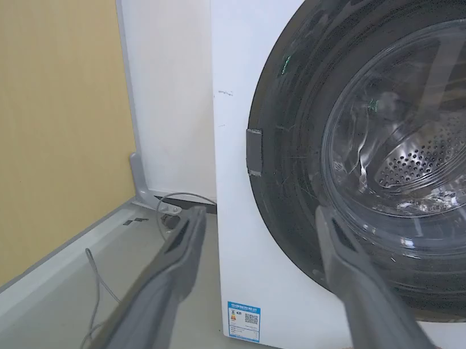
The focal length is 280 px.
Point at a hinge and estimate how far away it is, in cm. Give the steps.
Pixel: (254, 150)
Edges: (254, 128), (254, 176)
Span in the image = 176 - 128 = 48 px
Actual span: about 6.3 cm
Depth = focal length * actual span / span in the image = 280 * 6.3 / 48 = 36.8 cm
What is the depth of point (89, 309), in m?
0.703
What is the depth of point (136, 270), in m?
0.835
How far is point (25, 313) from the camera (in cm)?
68.7
